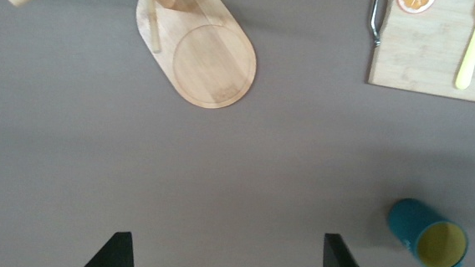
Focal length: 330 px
Query: Ignore everything else; how wide is the cup (millimetres)? Roughly is fine.
Result: roughly 71 millimeters
Query: Compute the depth of the cup in camera coordinates. In millimetres, please. Roughly is fine.
Result: It's 510 millimeters away.
